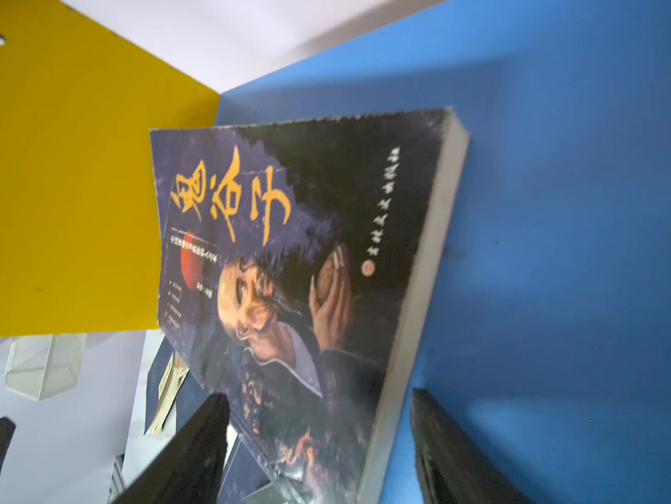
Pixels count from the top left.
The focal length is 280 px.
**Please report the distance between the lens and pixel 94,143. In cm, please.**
17.9 centimeters

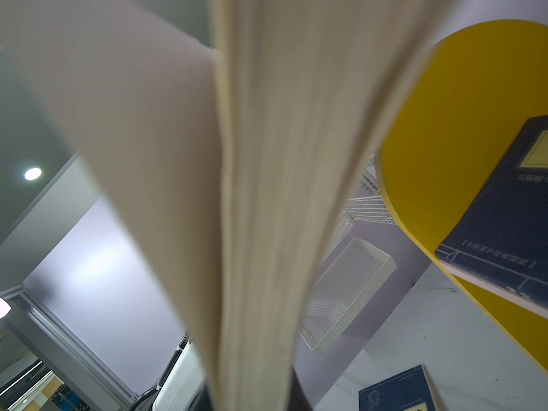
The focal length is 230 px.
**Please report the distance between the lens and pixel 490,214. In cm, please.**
20.5 centimeters

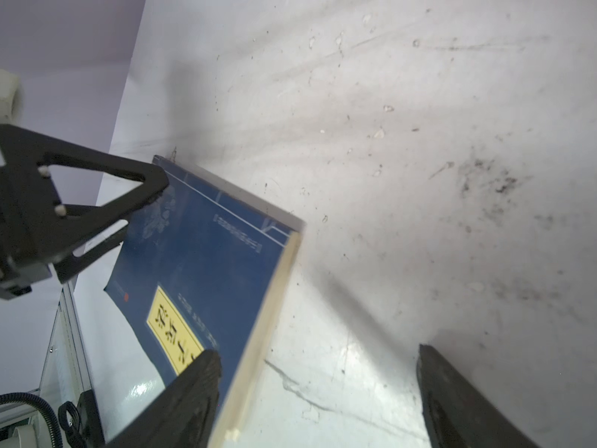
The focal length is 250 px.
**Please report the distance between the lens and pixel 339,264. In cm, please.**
12.0 centimeters

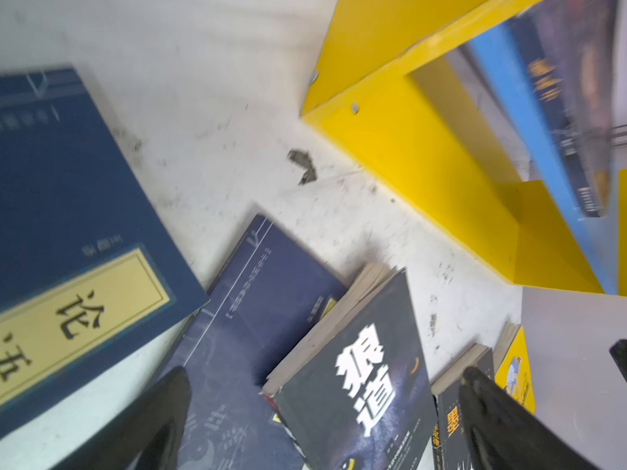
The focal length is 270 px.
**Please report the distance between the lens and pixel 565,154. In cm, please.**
17.2 centimeters

